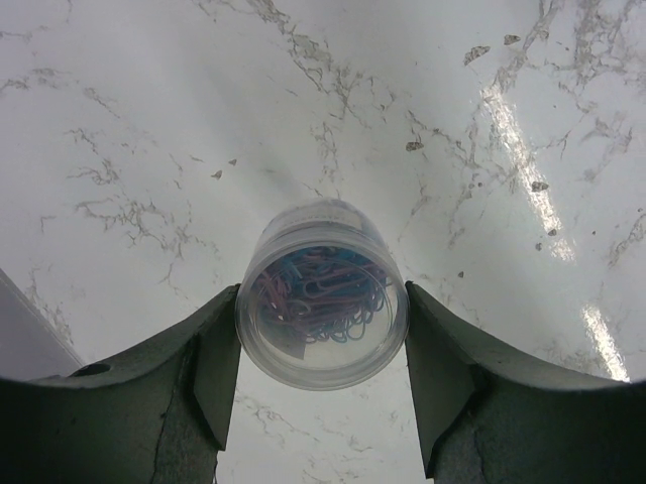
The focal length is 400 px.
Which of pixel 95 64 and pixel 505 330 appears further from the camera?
pixel 505 330

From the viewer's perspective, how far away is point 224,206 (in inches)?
10.26

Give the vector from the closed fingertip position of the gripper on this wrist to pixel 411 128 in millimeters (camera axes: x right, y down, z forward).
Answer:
(52, -89, 93)

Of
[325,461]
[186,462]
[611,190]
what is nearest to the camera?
[186,462]

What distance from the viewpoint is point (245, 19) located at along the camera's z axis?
0.23 metres

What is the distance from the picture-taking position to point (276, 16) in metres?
0.23

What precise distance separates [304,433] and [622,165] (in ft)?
0.97

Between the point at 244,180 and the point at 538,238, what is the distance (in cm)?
19.8

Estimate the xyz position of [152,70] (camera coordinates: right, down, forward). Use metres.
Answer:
(-0.106, -0.104, 0.236)

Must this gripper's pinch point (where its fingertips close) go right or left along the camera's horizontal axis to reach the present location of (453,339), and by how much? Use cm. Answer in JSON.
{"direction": "right", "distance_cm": 3.1}

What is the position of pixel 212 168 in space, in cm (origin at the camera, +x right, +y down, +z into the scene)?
(-7.5, -4.8, 25.3)

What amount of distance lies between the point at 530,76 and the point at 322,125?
0.13 m

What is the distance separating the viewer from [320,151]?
24.8 centimetres

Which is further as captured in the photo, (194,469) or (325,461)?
(325,461)

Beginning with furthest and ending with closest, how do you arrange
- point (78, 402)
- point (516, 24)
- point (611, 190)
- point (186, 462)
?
1. point (611, 190)
2. point (516, 24)
3. point (186, 462)
4. point (78, 402)

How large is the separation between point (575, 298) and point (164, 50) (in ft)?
1.03

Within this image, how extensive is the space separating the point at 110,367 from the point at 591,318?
1.012 ft

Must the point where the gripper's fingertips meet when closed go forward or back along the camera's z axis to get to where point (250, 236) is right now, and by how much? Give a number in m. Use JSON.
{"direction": "forward", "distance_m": 0.117}

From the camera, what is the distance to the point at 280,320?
0.462 feet

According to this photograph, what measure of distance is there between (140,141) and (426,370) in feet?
0.73

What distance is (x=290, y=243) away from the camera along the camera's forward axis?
0.436ft

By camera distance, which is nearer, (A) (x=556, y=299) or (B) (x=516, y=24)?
(B) (x=516, y=24)

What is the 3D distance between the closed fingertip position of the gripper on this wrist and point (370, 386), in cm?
18.0

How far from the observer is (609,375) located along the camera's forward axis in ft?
0.96

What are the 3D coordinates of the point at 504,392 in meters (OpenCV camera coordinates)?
(0.028, 0.024, 0.063)

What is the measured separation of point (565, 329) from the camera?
0.28 meters

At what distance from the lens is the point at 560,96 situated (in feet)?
0.77
